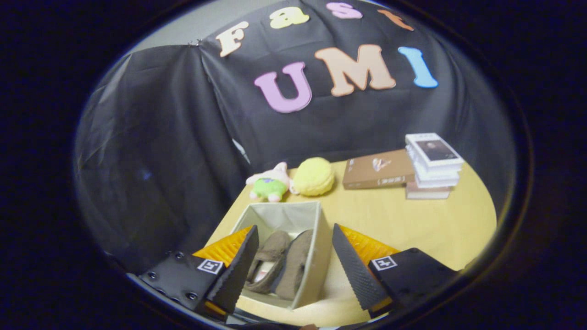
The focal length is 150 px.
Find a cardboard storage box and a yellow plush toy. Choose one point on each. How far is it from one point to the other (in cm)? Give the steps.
Cardboard storage box: at (292, 218), depth ≈ 37.4 cm
Yellow plush toy: at (312, 182), depth ≈ 54.1 cm
Offset in the image plane ≈ 11.6 cm
Depth offset = 54.1 - 37.4 = 16.7 cm
Straight-line distance = √(offset in the image plane² + depth offset²) = √(11.6² + 16.7²) = 20.3 cm
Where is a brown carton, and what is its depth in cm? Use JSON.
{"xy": [379, 170], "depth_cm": 51.5}
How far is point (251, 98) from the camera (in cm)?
83.8
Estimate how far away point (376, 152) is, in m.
0.85
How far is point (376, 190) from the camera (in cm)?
51.0
